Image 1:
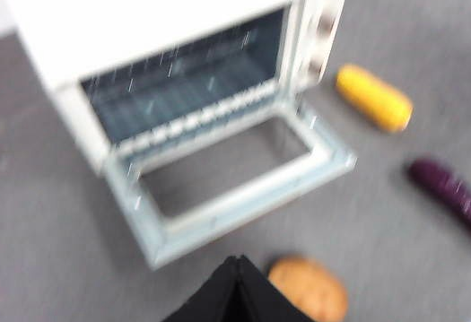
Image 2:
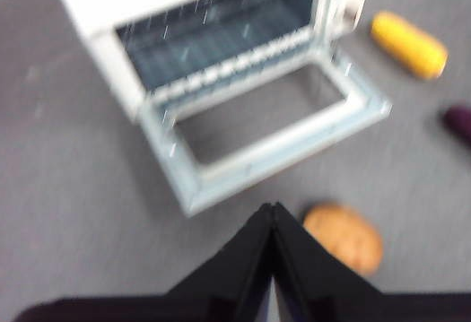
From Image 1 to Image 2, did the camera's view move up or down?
down
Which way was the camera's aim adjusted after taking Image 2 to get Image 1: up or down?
up
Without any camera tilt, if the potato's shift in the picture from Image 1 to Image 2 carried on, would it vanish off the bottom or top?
top
